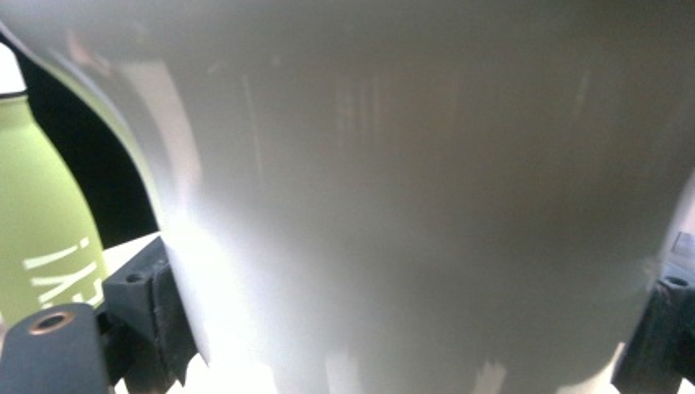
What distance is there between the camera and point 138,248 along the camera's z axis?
487mm

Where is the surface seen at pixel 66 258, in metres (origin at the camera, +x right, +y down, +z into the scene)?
(-0.196, 0.043, 0.247)

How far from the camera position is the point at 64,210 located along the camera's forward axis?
24.8 cm

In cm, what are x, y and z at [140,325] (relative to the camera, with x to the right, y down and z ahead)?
(-3.8, 2.4, 6.5)

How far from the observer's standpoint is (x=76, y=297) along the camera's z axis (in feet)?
0.846

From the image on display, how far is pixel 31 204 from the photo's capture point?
231mm

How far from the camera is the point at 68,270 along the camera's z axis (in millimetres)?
250

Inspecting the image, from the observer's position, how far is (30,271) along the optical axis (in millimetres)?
234

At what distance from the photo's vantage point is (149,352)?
6.7cm

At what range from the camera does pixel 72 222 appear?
25.2 centimetres

